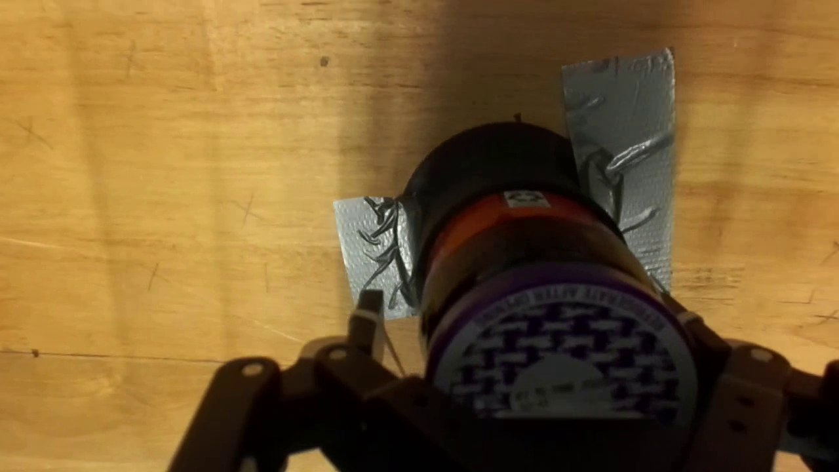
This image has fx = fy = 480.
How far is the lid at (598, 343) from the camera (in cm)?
11.3
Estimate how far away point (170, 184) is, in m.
0.24
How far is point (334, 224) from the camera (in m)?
0.24
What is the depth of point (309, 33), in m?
0.21
